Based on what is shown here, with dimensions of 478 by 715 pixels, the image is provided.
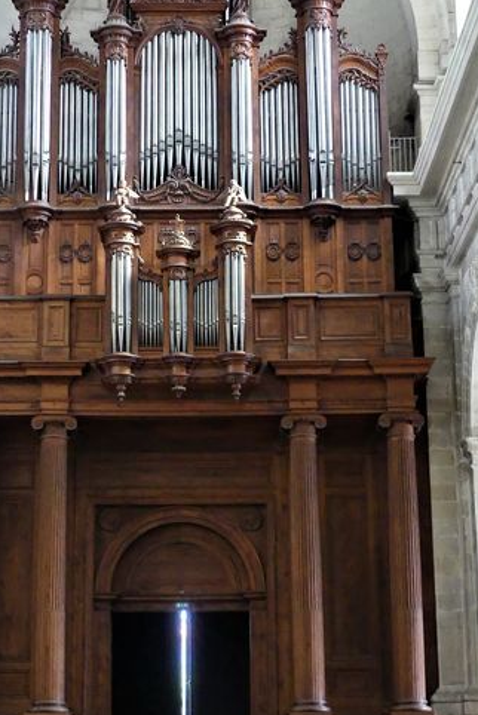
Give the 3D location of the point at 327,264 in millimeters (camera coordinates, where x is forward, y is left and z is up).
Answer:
(22350, -1209, 1270)

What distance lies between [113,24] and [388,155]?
13.9 ft

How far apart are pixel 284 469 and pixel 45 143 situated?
5.57 meters

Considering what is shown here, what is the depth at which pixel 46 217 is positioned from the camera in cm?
2219

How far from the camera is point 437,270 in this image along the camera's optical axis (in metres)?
22.5

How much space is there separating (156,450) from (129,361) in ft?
6.62

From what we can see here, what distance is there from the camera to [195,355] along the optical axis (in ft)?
69.1

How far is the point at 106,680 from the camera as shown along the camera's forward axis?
2184cm

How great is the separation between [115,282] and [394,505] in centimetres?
461

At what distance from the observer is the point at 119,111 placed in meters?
22.5

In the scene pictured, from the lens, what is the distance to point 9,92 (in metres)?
22.8

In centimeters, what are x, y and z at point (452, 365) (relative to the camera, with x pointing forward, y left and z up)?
(2225, -289, -11)

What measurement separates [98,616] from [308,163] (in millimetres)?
6795

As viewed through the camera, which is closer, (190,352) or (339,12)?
(190,352)

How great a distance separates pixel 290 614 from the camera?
21732mm

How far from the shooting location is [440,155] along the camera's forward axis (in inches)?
842

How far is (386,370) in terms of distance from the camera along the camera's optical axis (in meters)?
21.4

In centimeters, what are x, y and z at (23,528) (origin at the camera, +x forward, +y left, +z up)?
(2201, 291, -231)

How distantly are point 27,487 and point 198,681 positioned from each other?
12.2 feet
